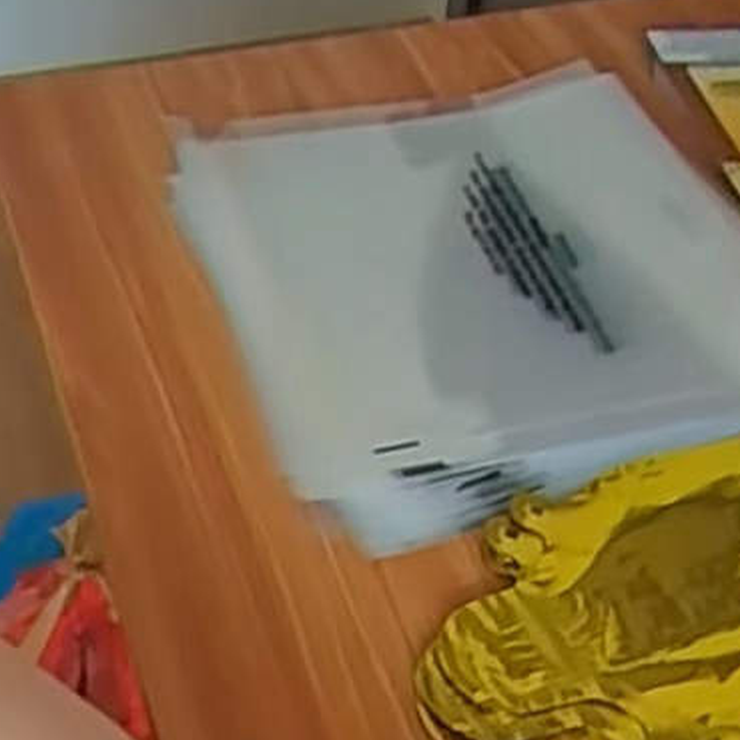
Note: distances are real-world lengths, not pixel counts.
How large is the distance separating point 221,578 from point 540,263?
183mm

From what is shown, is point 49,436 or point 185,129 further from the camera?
point 49,436

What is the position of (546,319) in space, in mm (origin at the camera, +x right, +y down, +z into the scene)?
(65, -18, 486)

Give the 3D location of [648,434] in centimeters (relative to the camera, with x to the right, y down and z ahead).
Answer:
(9.5, 2.2, 44.7)

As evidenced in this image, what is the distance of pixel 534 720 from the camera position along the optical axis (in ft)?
1.209

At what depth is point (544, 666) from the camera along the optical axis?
380 millimetres

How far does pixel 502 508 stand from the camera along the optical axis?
424 millimetres

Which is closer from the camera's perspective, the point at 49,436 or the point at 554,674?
the point at 554,674

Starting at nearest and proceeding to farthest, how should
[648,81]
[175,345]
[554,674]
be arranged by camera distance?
[554,674] → [175,345] → [648,81]

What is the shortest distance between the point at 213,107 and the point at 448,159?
0.104 meters

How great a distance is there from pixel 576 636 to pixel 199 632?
115mm

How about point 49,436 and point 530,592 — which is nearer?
point 530,592

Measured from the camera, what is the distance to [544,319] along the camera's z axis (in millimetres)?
485

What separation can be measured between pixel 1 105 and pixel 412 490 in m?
0.285

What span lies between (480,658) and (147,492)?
0.418ft

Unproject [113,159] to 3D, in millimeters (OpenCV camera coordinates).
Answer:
(-103, -84, 534)

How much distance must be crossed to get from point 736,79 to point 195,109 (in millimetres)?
241

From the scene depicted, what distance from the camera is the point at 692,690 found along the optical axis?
379 mm

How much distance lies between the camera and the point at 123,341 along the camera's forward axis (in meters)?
0.477

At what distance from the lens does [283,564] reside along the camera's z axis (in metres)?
0.406

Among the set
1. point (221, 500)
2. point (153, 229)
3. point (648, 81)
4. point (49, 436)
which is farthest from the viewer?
point (49, 436)

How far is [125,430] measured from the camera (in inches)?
17.75

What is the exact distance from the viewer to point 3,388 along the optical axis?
1.760m
